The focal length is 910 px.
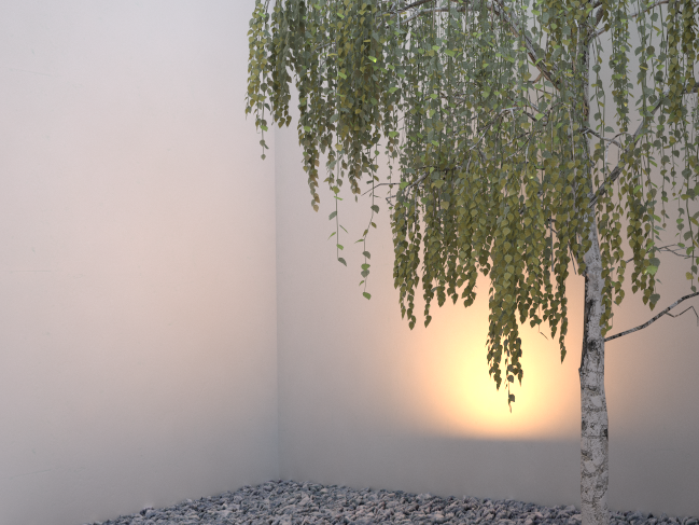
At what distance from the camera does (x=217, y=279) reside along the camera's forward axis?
16.7ft

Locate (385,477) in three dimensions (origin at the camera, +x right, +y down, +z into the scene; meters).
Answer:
(0.20, 1.10, 4.72)

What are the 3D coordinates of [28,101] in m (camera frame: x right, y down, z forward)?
(-1.37, -0.70, 4.45)

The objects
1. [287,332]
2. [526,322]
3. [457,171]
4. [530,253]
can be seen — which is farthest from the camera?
[287,332]

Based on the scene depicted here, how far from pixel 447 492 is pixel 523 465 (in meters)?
0.48

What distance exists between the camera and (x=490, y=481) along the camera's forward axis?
4.24m

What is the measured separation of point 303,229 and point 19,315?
146 centimetres

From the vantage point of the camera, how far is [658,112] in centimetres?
368

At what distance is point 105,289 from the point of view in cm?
465

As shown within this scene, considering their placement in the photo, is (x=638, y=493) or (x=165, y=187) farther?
(x=165, y=187)

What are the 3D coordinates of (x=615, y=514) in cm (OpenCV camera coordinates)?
(113, 108, 369)

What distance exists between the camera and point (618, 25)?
2.39 metres

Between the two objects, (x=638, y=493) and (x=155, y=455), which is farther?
(x=155, y=455)

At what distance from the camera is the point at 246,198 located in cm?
524

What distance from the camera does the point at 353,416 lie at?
4.89m

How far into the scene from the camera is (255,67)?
2.95 m

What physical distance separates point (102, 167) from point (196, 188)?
1.66ft

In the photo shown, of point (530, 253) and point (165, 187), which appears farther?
point (165, 187)

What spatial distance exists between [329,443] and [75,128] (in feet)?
6.54

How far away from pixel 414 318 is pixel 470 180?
0.53m

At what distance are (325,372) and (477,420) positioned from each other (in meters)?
1.05

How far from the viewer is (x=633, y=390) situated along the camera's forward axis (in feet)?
12.2

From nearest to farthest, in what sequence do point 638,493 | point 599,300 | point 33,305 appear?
point 599,300 → point 638,493 → point 33,305
